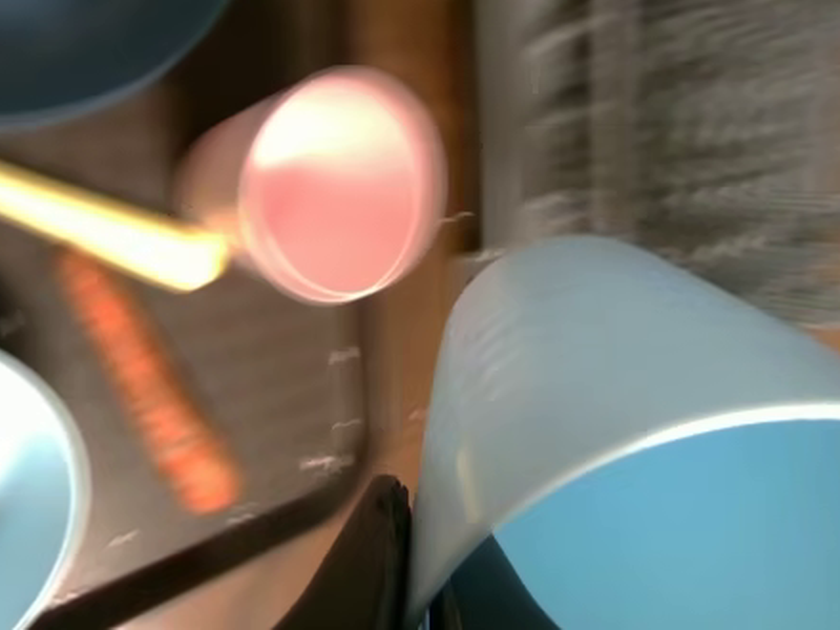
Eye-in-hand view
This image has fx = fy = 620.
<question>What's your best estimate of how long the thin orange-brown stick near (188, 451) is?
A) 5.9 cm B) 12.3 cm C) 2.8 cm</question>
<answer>B</answer>
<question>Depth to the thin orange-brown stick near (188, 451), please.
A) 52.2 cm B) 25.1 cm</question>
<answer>B</answer>
